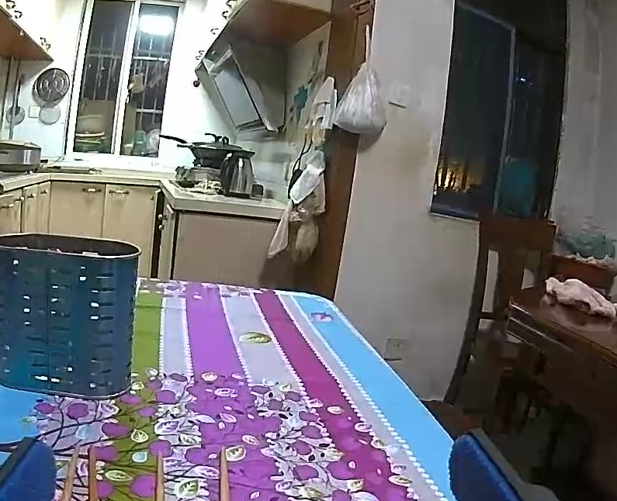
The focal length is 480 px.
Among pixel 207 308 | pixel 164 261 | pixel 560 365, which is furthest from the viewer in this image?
pixel 164 261

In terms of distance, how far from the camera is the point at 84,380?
398 millimetres

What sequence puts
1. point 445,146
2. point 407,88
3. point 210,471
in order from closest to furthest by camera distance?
point 210,471
point 407,88
point 445,146

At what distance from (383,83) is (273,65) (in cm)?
98.0

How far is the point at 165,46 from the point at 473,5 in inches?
99.86

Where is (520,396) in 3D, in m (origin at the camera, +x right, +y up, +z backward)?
(0.957, -0.614, -1.896)

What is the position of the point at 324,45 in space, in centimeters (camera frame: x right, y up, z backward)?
(9.0, 91.2, -197.5)

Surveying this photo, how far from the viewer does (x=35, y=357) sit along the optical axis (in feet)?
1.264

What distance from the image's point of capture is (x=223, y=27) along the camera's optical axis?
2223 millimetres

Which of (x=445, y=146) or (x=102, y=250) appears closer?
(x=102, y=250)

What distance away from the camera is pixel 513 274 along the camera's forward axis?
1.987 m

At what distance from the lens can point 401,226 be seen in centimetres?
181.5

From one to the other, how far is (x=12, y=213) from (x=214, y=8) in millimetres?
1709

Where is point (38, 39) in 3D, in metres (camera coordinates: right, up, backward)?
(-1.667, 1.430, -2.491)

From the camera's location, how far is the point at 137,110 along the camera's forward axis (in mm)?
3509

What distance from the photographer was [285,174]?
2.442 m

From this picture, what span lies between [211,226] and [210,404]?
1.464 meters

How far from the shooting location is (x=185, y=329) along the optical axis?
622mm

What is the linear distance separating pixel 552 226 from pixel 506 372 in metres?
0.736

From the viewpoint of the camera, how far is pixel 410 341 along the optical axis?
6.373 ft

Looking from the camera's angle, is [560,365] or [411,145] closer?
[560,365]

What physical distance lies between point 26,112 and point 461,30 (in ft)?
9.923

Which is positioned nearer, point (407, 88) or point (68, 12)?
point (407, 88)
